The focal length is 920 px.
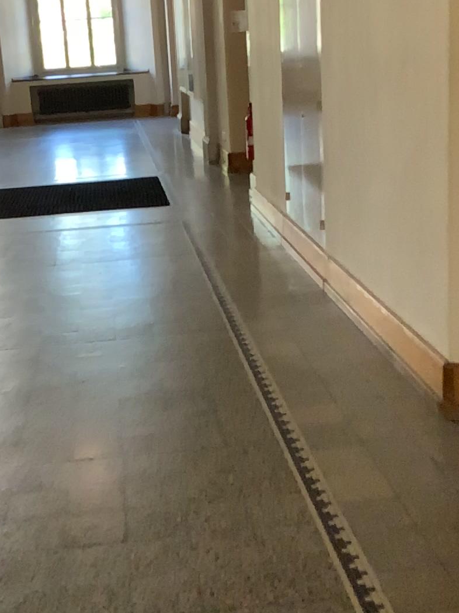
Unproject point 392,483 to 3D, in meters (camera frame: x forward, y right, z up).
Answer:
(3.23, 0.55, -0.60)

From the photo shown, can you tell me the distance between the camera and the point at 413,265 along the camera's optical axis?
401 cm

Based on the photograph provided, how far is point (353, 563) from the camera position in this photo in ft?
9.12

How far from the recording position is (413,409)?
382cm

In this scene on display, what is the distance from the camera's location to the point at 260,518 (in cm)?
304

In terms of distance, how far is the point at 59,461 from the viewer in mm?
3481

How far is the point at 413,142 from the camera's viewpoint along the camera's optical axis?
3.81 meters

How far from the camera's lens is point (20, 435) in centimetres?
372

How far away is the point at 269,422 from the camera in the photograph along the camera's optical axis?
3757 mm

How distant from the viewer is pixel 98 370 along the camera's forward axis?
4399mm
